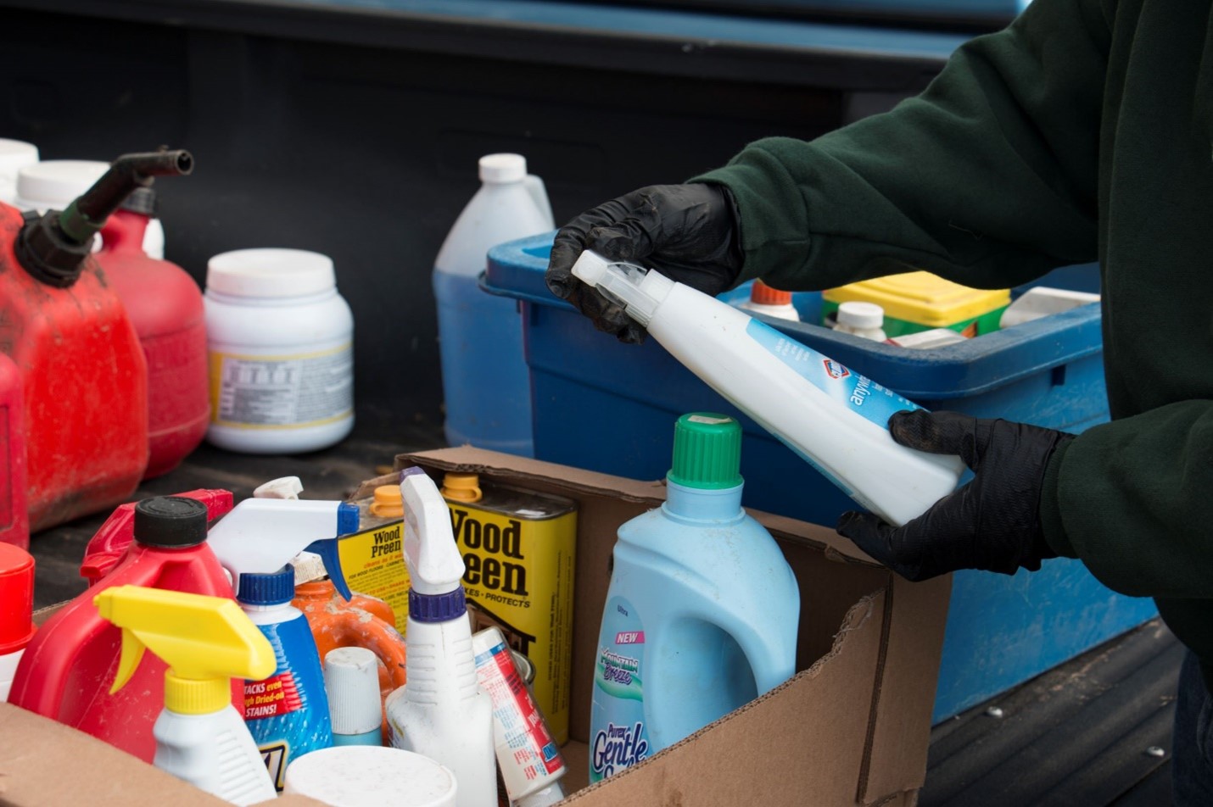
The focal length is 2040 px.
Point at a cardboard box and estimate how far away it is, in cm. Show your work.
Position in the image: (798, 717)
Opposite edges: (400, 465), (925, 751)
Size in the image = √((925 - 400)² + (751 - 465)²) = 598 px
Real size ≈ 36.7 cm
Distance from the camera = focal length · real size / size in the image = 2040 · 36.7 / 598 = 125.2 cm
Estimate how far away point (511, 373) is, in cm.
211.4
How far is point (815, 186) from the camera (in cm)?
136.8
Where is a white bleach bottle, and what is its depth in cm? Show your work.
Position in the image: (784, 388)
Opposite edges: (584, 253), (940, 497)
Size in the image = √((940 - 584)² + (497 - 253)²) = 432 px
Real size ≈ 26.4 cm
Distance from the camera = focal length · real size / size in the image = 2040 · 26.4 / 432 = 124.7 cm
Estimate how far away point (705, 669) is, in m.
1.268
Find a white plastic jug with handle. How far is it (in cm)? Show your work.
Position in the image: (484, 314)
Opposite edges: (482, 448), (496, 154)
Size in the image = √((496 - 482)² + (448 - 154)²) = 294 px
Real size ≈ 30.4 cm
Distance from the camera = focal length · real size / size in the image = 2040 · 30.4 / 294 = 210.9 cm
